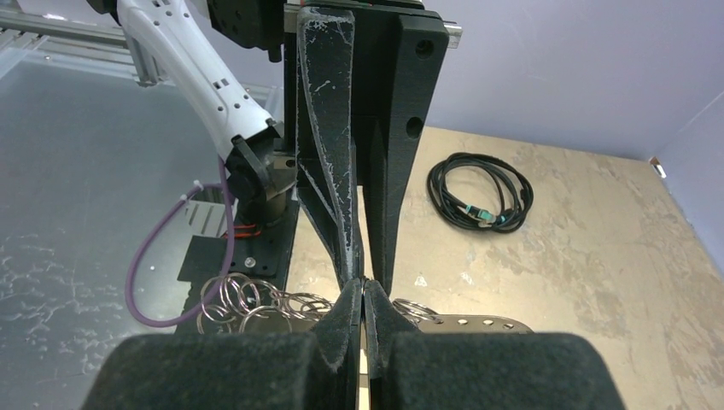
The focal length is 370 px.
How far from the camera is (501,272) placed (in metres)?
0.543

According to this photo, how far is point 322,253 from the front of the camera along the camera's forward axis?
513 mm

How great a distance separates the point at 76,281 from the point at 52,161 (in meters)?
0.211

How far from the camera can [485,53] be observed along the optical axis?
25.07 inches

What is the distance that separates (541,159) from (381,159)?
653 millimetres

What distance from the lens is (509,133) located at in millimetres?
769

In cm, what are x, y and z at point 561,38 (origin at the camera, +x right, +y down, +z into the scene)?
(32.3, -28.7, 61.6)

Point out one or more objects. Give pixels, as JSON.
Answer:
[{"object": "coiled black cable", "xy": [438, 193]}]

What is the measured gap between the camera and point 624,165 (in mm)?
759

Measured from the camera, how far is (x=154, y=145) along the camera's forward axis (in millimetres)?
570

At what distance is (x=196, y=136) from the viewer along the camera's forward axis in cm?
59.7

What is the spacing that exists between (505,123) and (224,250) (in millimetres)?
583

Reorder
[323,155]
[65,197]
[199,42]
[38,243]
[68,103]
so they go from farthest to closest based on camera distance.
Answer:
[68,103], [65,197], [38,243], [199,42], [323,155]

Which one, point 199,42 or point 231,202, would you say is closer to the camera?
point 199,42

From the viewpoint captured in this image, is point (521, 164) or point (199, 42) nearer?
point (199, 42)

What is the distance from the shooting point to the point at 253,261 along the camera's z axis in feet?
1.556

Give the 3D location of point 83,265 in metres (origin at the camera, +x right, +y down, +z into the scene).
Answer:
(-0.343, 0.066, 0.440)

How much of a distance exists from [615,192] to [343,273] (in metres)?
0.726
